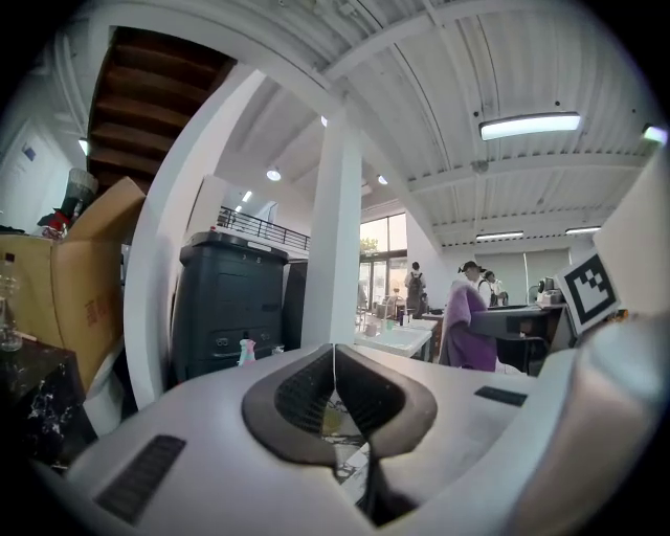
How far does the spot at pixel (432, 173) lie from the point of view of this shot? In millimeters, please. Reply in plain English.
The camera sees the spot at pixel (432, 173) at a depth of 1853 millimeters.
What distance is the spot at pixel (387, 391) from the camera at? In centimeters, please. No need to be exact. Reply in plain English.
From the viewpoint of this photo, the spot at pixel (387, 391) is 6 centimeters away.
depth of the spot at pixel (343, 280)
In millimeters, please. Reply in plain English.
The estimated depth of the spot at pixel (343, 280) from the camera is 823 millimeters.
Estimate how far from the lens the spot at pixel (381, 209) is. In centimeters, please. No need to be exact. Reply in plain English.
The distance from the camera to the spot at pixel (381, 209) is 576 centimeters.
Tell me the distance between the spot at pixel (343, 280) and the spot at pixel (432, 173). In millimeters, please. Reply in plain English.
Straight-line distance, the spot at pixel (343, 280) to the spot at pixel (432, 173): 2230 millimeters.
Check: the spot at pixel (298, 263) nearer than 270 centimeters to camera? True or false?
true
